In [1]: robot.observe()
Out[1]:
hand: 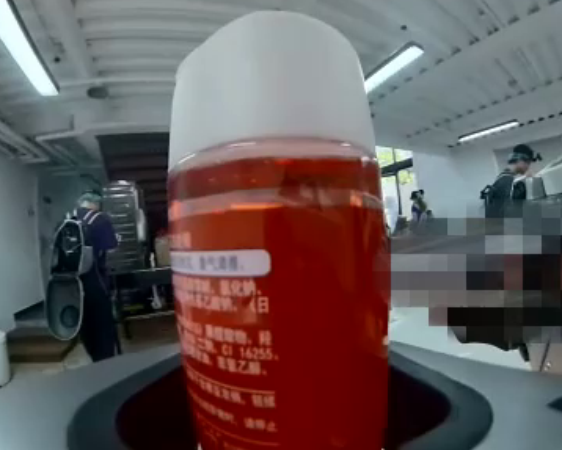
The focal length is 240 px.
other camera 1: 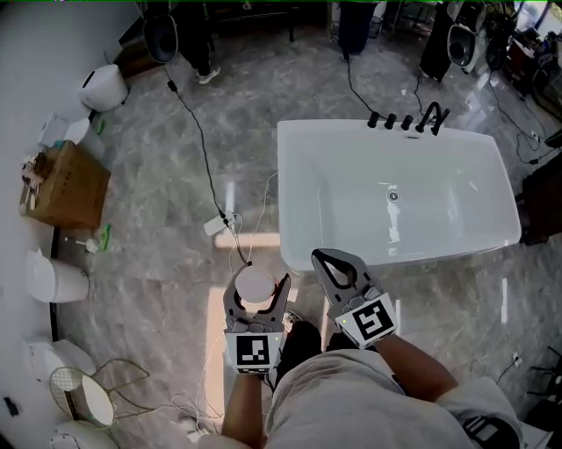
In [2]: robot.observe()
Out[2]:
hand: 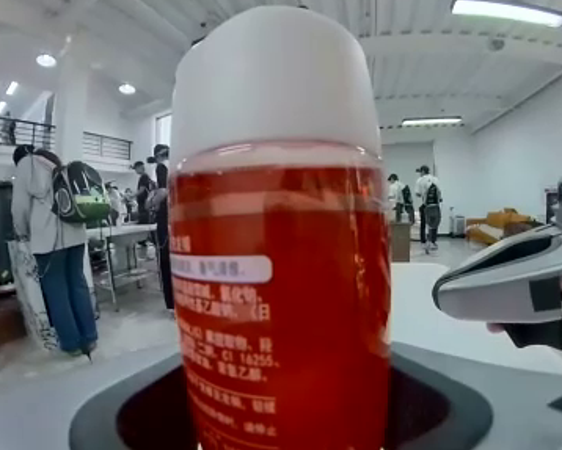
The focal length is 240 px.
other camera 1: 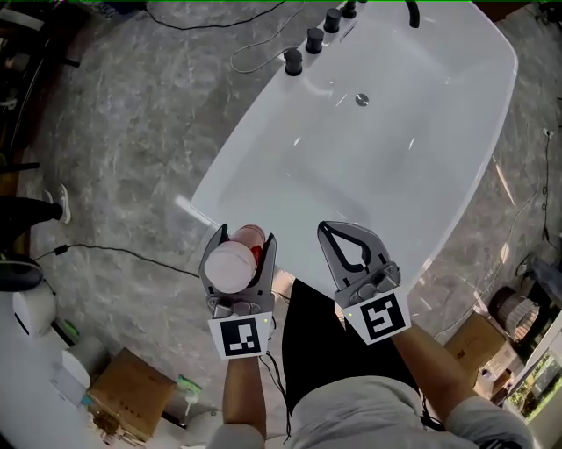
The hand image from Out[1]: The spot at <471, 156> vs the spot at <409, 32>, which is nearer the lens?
That would be the spot at <409, 32>.

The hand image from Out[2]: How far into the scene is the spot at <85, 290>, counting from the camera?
About 4.3 ft from the camera.

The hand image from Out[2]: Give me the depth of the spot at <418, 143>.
The depth is 16.1 ft.

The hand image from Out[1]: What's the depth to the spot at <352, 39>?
The depth is 6.2 ft.

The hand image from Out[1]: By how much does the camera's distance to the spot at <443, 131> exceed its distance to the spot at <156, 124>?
Estimated 4.1 ft.

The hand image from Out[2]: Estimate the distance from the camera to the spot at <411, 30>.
Looks like 6.6 ft.

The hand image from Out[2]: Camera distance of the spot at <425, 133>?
That's 15.7 ft.

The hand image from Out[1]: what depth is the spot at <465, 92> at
It's 8.8 ft away.

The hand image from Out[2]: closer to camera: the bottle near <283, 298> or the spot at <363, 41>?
The bottle near <283, 298> is closest.

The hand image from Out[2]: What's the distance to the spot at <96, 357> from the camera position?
Looks like 4.3 ft.

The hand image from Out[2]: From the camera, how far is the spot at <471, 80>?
9.3 ft.

